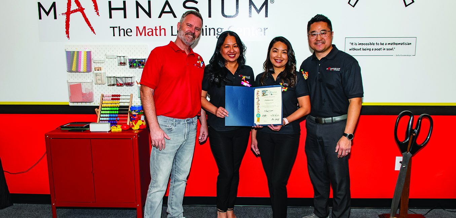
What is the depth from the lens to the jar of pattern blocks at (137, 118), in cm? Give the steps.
Edge pixels: (137, 105), (137, 129)
Real size across the line of sight ≈ 25.9 cm
Size in the image = 129 − 105 = 24 px
Focal length ≈ 280 px
Depth = focal length × real size ÷ size in the image = 280 × 25.9 ÷ 24 = 302.2 cm
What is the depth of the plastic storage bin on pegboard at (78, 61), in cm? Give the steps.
Edge pixels: (66, 61), (91, 61)
Real size across the line of sight ≈ 27.7 cm
Size in the image = 91 − 66 = 25 px
Depth = focal length × real size ÷ size in the image = 280 × 27.7 ÷ 25 = 310.2 cm
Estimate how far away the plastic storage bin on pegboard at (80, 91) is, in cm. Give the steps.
Edge pixels: (68, 91), (93, 91)
Real size across the line of sight ≈ 28.2 cm
Size in the image = 93 − 68 = 25 px
Depth = focal length × real size ÷ size in the image = 280 × 28.2 ÷ 25 = 315.8 cm
